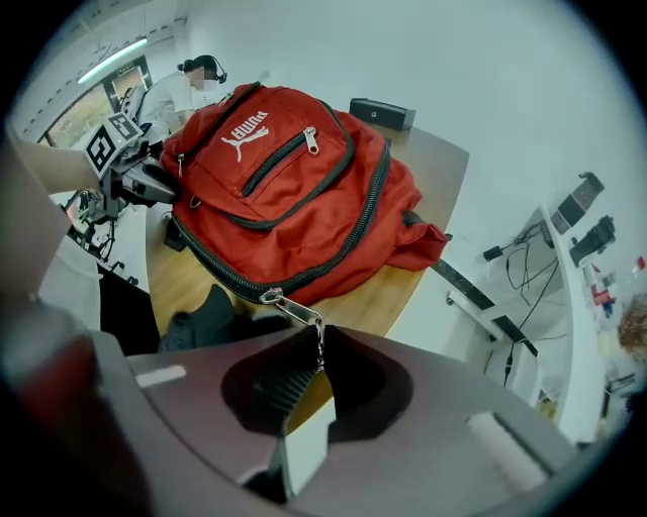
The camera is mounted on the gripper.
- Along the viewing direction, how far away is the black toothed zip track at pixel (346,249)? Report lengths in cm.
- 14.3 centimeters.
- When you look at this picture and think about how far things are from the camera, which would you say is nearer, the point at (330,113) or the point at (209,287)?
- The point at (209,287).
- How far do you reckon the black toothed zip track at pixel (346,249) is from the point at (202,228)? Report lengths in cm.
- 19.2 centimeters.
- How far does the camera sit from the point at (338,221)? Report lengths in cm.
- 16.8 centimeters.
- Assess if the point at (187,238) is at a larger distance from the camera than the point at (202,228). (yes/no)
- No.
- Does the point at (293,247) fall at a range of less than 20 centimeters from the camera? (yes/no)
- Yes.
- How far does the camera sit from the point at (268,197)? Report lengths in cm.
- 17.7 centimeters.
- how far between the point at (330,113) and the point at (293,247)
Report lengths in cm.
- 20.9 centimeters.
